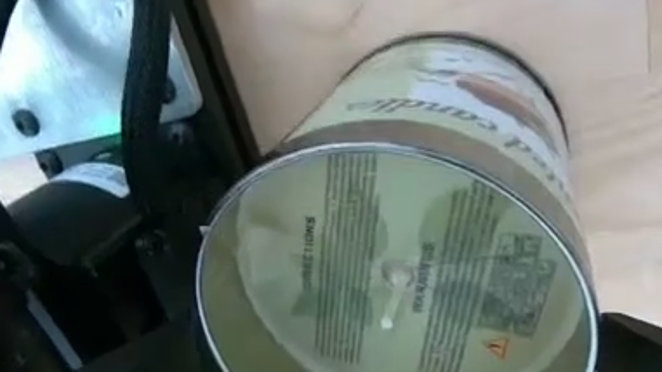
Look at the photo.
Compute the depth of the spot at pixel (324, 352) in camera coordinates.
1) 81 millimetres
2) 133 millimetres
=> 2
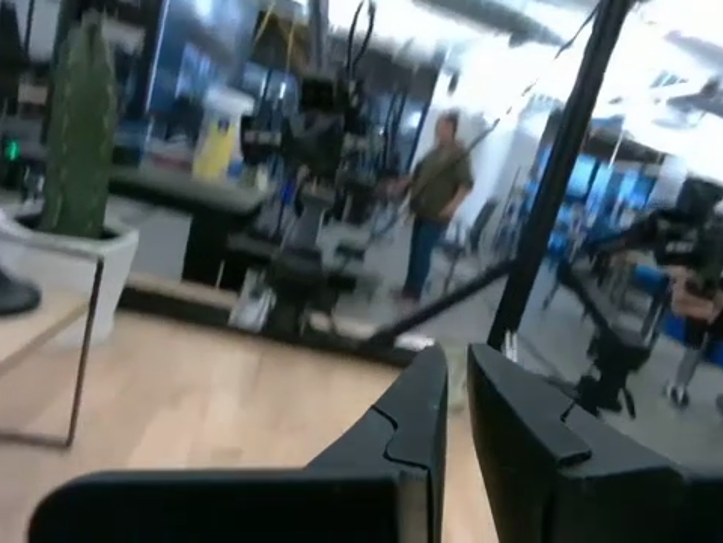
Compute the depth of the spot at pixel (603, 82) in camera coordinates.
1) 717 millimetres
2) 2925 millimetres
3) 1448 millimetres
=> 1
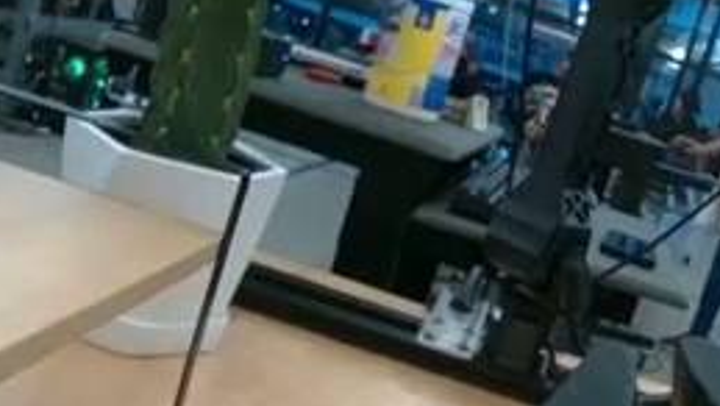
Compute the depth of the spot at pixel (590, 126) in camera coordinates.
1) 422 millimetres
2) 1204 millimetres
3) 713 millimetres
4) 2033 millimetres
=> 3
